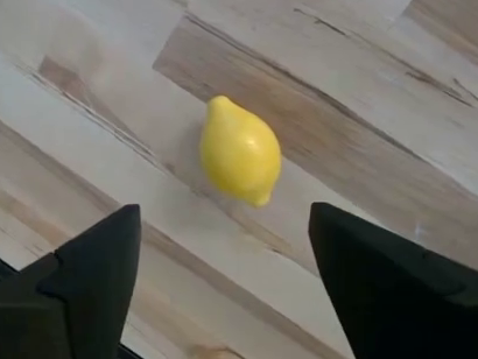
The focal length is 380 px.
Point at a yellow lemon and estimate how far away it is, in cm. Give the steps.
Position in the image: (241, 152)
Endpoints: (201, 135), (280, 168)
Span in the image = √((280 − 201)² + (168 − 135)²) = 86 px
Real span ≈ 4.7 cm
Depth = focal length × real span / span in the image = 380 × 4.7 / 86 = 20.8 cm
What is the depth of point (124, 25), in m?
0.23
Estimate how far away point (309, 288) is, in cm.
24.8
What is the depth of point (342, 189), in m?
0.23
